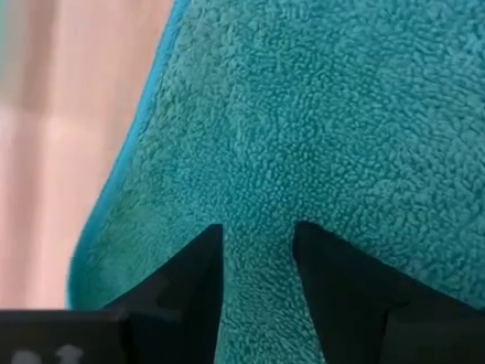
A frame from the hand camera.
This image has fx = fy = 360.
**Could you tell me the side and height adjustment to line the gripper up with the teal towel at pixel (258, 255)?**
0.0 centimetres left and 0.5 centimetres down, roughly.

